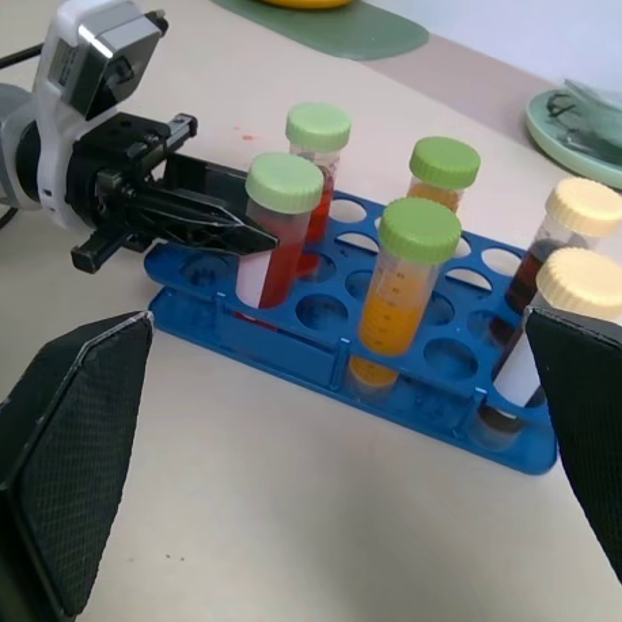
In a horizontally flipped copy of this image, which side of the cream cap at (581, 281) would the green cap at (446, 163) be on, right or left?
right
Taking the top-left corner as the origin, which would have the minimum y pixel coordinate, the green cap at (446, 163) or the cream cap at (581, 281)?
the green cap
Sliding a ruler held flat across the picture from its top edge downward, which of the green cap at (446, 163) or the cream cap at (581, 281) does the ruler reach first?
the green cap
If you cut the photo in half but wanted to keep the cream cap at (581, 281), which half would you keep, left or right?
right
